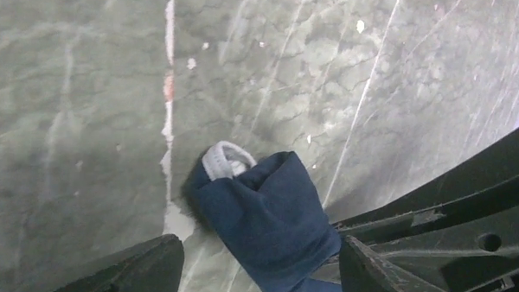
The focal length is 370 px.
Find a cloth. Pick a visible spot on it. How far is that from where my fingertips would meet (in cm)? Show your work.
Where the fingertips would meet: at (256, 240), depth ~ 14.9 cm
Cloth: at (260, 207), depth ~ 14.8 cm
Forward = object depth - fingertip depth = 14.8 - 14.9 = -0.1 cm
Right of the fingertips ~ 0.2 cm
Down from the fingertips ~ -1.3 cm
Straight-line distance = sqrt(forward**2 + right**2 + down**2) = sqrt((-0.1)**2 + 0.2**2 + (-1.3)**2) = 1.3 cm
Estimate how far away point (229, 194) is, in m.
0.147
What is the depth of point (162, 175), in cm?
13.8
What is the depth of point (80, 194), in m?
0.118
